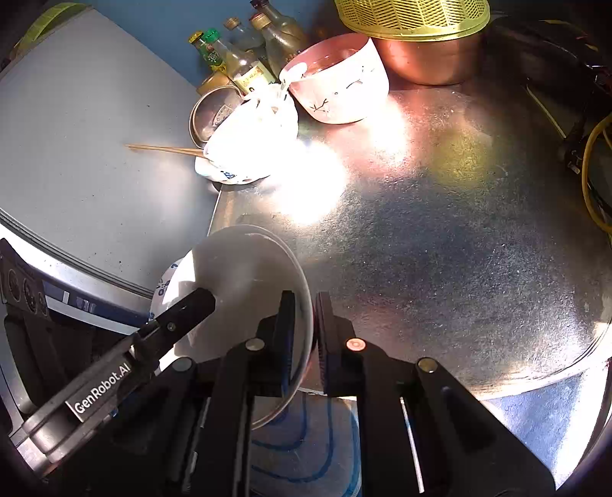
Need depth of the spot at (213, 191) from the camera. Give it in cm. About 49.6 cm from the camera.
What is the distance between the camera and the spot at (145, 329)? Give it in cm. Looks like 9.2 cm.
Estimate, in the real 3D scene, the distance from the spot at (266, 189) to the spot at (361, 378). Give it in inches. Around 13.2 in.
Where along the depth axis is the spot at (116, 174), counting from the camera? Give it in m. The depth is 0.303 m.
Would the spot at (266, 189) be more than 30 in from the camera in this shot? No.
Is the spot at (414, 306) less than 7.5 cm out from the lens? No.
